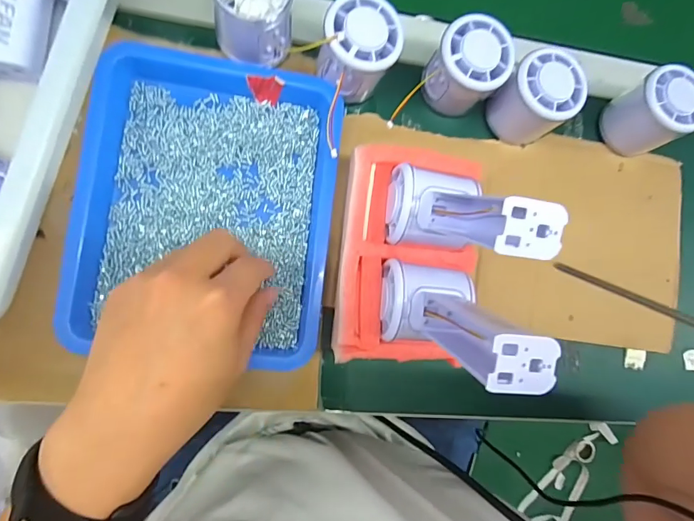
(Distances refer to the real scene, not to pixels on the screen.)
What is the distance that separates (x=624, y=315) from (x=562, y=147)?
15.5 centimetres

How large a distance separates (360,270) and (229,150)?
138mm

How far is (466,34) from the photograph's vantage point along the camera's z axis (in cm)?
30.9

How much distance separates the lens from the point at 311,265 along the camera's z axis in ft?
1.05

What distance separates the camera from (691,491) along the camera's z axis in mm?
228

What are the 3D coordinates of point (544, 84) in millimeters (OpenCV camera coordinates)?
(148, -132, 315)

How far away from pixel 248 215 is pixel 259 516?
0.24 m

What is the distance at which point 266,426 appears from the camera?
1.581 feet

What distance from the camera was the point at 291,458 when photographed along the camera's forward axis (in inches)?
15.20

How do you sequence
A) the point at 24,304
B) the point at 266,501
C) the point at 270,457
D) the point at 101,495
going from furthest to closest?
the point at 270,457, the point at 266,501, the point at 24,304, the point at 101,495

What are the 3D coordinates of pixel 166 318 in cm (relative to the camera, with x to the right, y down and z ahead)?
(-9.0, 2.9, 21.0)

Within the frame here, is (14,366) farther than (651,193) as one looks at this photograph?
No

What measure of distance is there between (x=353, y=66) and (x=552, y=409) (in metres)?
0.34

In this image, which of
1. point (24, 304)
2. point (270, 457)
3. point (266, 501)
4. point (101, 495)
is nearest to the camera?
point (101, 495)

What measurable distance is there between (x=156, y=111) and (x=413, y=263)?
0.22 metres

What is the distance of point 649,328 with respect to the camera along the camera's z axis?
0.37 metres

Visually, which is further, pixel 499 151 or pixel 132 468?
pixel 499 151

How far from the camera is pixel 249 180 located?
0.33m

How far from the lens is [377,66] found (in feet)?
0.98

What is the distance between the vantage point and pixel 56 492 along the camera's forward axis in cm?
20.4

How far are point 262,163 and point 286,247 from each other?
68 mm

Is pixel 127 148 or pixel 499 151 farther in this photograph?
pixel 499 151

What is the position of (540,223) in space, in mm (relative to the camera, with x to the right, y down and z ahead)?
(87, -16, 189)
